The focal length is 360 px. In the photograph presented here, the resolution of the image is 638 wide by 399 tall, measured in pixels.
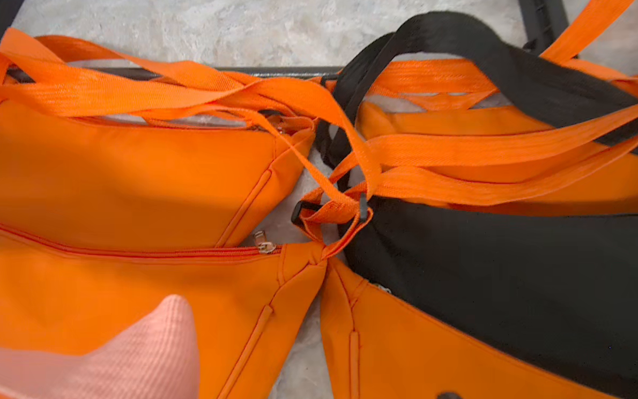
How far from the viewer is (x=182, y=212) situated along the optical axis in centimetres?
27.4

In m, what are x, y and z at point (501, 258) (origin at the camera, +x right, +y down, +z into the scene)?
(0.112, 0.034, 0.223)

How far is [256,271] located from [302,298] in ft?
0.12

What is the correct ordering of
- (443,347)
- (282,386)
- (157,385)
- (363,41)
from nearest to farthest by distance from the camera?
(157,385), (443,347), (282,386), (363,41)

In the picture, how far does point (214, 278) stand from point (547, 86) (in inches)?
10.13

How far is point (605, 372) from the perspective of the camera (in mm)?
209

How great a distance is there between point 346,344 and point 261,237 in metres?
0.09

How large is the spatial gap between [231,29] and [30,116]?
0.658 feet

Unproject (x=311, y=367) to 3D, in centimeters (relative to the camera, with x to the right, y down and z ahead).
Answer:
(-0.5, 10.6, 23.9)

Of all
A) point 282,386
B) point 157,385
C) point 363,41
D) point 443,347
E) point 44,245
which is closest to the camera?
point 157,385

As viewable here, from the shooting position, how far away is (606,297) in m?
0.21

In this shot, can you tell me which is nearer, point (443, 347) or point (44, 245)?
point (443, 347)

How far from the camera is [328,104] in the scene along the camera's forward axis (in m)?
0.25

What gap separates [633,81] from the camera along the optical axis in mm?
250

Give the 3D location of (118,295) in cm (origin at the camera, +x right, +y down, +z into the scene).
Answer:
(-13.7, 6.1, 24.2)

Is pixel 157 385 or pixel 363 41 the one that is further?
pixel 363 41

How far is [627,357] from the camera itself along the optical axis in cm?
20.9

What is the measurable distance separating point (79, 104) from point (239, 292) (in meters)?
0.20

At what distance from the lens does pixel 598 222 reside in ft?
0.72

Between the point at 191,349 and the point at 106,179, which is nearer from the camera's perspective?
the point at 191,349

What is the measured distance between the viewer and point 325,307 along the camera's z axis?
0.23m

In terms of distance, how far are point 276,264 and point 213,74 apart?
169 millimetres

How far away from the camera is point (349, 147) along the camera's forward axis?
277mm
